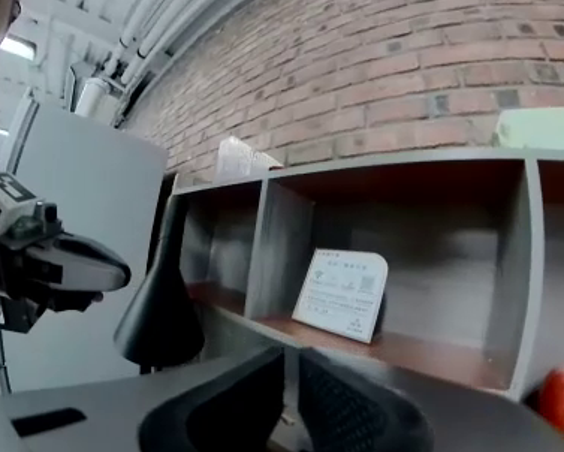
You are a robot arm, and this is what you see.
Of point [356, 341] and point [201, 171], the one farther from the camera is point [201, 171].
The depth at the black desk lamp seen at [160, 295] is 31 cm.
Relative to the camera, point [133, 121] sits at a depth of 200 cm.
The distance between the lens and point [202, 108] is 88 cm.
distance from point [138, 144] to the black desk lamp seen at [160, 295] is roughly 67 cm
Between point [326, 183] and point [445, 183], the one lying at greater depth is point [326, 183].
The distance from the camera to point [138, 144] comes out to 72 cm.
